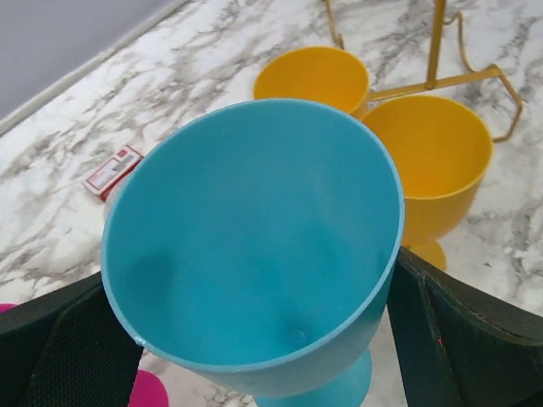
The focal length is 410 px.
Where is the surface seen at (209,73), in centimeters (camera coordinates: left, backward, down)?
(8.8, -58.1, -18.5)

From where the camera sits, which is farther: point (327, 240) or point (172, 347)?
point (327, 240)

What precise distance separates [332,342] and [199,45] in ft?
2.005

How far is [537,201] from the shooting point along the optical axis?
1.243 ft

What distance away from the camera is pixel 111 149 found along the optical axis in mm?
532

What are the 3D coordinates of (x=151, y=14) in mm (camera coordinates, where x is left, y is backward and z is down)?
(205, -702, -324)

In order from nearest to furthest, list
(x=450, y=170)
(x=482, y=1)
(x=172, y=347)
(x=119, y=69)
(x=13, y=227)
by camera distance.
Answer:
(x=172, y=347), (x=450, y=170), (x=13, y=227), (x=482, y=1), (x=119, y=69)

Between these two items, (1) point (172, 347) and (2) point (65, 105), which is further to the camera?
(2) point (65, 105)

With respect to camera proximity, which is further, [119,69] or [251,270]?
[119,69]

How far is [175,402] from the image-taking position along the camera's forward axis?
345mm

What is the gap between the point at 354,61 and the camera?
0.966ft

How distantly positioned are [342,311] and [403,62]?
43.6 centimetres

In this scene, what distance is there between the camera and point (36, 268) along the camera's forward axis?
17.74 inches

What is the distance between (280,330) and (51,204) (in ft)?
1.351

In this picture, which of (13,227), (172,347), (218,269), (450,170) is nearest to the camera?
(172,347)

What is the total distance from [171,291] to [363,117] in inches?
7.00

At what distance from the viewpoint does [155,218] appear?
0.132 meters

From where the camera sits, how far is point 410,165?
0.298m

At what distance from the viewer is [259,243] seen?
171 millimetres

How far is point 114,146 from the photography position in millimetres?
534

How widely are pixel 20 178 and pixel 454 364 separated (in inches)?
22.98

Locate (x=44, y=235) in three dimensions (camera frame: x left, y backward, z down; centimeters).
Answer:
(26.0, -47.4, 3.7)

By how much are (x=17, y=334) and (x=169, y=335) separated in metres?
0.051
